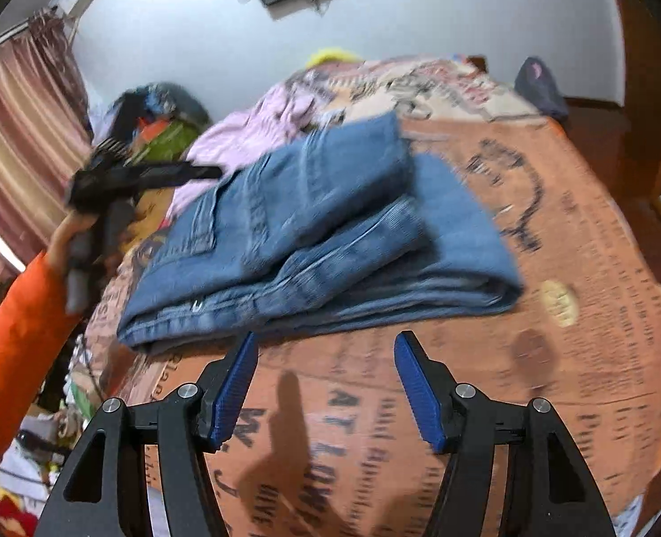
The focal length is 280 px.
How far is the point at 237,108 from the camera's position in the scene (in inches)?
60.08

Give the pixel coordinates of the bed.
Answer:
(600, 331)

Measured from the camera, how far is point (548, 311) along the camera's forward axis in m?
0.141

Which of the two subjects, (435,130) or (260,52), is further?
(260,52)

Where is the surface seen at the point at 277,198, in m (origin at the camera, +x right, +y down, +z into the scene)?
(-0.034, -0.046, 0.174)

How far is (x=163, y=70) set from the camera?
1.232 metres

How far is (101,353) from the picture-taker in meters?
0.297

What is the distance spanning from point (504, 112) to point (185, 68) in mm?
1850

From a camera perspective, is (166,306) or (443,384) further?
(166,306)

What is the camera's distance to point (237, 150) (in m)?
0.415

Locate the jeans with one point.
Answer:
(315, 237)

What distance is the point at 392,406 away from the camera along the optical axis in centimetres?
11.8

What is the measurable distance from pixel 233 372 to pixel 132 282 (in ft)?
1.352

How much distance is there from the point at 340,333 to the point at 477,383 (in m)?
0.081

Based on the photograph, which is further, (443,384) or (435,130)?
(435,130)

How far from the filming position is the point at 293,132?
396 mm

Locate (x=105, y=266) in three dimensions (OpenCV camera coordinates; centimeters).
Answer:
(-21.8, -0.3, 20.1)

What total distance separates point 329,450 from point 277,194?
154 mm

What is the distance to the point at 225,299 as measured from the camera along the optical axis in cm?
15.1
